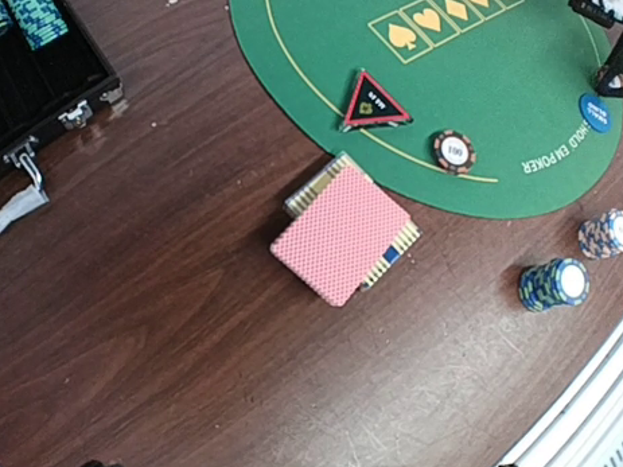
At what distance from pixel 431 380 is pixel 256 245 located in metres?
0.178

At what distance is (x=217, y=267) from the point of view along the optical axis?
342 mm

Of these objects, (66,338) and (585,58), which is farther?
(585,58)

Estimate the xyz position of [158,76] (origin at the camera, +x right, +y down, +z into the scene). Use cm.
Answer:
(-13.6, -14.2, 37.3)

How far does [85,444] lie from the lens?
29.2cm

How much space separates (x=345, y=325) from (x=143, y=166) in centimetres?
20.7

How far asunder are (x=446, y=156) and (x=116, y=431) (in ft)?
1.160

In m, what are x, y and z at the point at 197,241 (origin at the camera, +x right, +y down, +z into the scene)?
(-0.089, 0.006, 0.344)

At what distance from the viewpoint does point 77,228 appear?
33.1 cm

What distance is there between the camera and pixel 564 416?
0.357 m

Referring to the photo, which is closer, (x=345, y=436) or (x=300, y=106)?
(x=345, y=436)

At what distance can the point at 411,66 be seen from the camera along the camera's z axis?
1.358ft

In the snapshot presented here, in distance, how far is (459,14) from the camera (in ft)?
1.460

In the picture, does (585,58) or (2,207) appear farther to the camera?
(585,58)

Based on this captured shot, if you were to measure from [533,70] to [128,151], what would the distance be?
0.425 m

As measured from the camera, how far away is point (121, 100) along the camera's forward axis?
363 mm

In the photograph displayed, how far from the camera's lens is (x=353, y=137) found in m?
0.384
